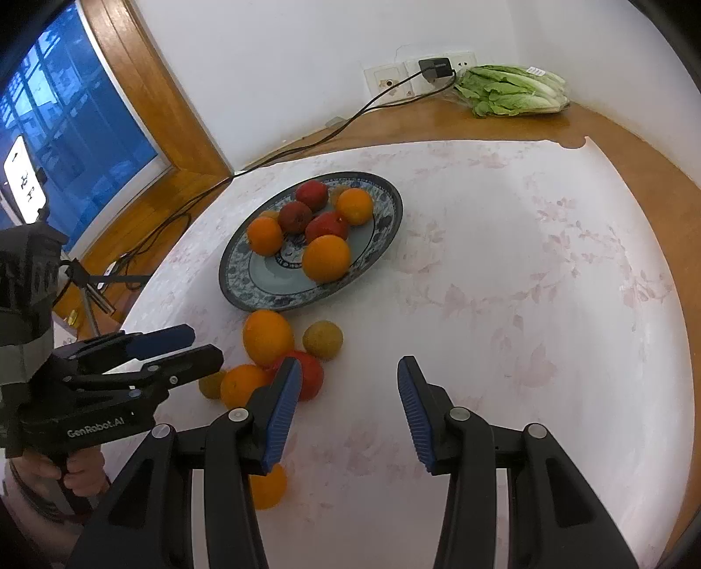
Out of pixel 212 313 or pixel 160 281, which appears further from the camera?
pixel 160 281

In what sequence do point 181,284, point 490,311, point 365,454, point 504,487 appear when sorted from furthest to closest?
point 181,284 > point 490,311 > point 365,454 > point 504,487

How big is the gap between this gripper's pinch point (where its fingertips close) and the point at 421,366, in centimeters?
4.2

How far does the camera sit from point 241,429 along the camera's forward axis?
2.67 inches

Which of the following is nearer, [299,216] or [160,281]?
[299,216]

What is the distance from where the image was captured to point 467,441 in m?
0.062

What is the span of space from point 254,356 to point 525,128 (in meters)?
0.438

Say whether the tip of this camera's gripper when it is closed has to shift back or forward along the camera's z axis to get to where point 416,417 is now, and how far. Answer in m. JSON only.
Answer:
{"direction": "back", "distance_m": 0.047}

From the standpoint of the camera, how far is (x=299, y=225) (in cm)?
23.4

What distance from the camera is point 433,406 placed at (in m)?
0.080

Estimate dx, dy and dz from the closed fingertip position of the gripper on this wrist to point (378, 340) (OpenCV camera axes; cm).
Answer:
(1.6, -0.8, 3.4)

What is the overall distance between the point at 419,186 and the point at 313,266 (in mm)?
141

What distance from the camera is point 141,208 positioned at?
0.464 meters

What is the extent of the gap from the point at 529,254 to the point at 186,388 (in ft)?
0.940

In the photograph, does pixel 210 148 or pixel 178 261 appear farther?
pixel 210 148

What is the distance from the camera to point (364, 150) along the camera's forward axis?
341 mm

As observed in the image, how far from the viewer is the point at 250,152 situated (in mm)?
479

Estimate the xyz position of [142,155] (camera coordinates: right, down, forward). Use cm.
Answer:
(-59.8, -39.6, 52.1)

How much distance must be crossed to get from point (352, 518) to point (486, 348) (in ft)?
0.390

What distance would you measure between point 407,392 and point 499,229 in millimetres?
152

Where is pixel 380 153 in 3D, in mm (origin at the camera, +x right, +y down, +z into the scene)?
(38, -185, 320)

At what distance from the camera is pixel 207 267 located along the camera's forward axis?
283mm

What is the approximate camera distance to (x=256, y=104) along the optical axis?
407 mm

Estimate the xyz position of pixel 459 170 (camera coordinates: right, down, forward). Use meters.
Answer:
(0.112, -0.126, 0.241)

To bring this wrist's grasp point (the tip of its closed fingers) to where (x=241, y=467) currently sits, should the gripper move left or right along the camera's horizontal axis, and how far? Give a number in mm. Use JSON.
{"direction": "left", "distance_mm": 30}

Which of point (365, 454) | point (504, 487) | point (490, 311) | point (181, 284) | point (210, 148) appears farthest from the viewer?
point (210, 148)

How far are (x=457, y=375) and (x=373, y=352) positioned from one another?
0.052 meters
